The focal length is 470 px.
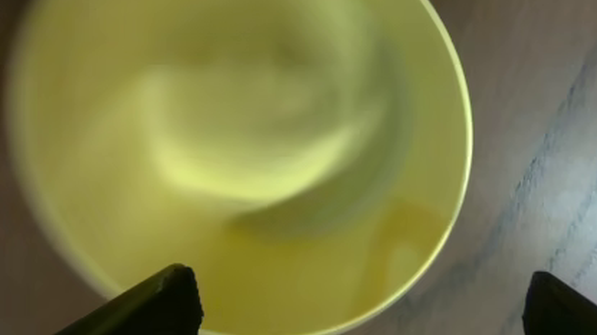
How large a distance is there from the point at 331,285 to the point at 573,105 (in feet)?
0.327

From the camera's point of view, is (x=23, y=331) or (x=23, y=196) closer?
(x=23, y=196)

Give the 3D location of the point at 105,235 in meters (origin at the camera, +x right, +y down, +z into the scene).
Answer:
(-0.057, 0.020, 0.149)

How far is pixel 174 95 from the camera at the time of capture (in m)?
0.171

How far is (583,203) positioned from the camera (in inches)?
6.07

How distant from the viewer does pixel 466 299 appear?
174 mm

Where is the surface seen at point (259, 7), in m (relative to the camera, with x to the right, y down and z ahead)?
(-0.013, -0.054, 0.156)

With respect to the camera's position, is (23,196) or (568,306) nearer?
(568,306)

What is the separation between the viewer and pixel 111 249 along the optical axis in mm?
148

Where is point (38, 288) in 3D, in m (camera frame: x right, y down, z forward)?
(-0.106, 0.049, 0.209)

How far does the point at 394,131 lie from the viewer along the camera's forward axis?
160 millimetres

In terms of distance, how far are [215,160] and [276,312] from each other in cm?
6.0

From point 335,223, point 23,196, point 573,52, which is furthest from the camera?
point 23,196

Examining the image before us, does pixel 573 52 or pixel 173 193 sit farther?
pixel 173 193

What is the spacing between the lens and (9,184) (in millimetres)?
196

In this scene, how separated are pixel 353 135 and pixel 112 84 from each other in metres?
0.082

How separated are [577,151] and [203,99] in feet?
0.432

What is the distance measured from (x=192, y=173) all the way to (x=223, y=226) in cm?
2.3

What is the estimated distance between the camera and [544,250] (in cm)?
16.2

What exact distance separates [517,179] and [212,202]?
11.0 centimetres

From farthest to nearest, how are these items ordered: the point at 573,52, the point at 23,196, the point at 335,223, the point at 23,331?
the point at 23,331 > the point at 23,196 > the point at 335,223 > the point at 573,52

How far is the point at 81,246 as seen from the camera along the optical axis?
141 millimetres

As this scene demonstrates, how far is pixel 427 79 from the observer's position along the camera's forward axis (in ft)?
0.466
